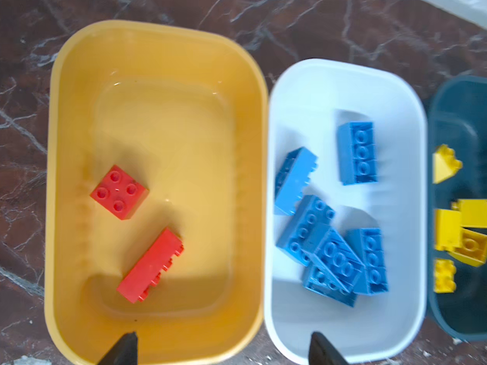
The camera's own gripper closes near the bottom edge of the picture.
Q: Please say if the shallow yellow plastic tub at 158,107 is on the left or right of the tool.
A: left
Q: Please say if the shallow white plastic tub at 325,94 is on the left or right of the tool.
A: right
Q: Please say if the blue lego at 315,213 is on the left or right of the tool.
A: right
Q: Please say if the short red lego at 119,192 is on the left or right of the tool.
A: left
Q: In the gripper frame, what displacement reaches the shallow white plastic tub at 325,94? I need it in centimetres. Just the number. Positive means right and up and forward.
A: 11.0, 5.9, 22.1
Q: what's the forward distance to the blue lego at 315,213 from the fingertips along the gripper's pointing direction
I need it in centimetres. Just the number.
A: 17.2
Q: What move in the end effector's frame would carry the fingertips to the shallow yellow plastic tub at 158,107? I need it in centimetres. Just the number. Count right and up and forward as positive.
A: -6.0, 4.9, 21.0
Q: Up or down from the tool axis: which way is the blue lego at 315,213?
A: down
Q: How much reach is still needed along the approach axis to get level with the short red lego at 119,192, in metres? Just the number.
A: 0.135
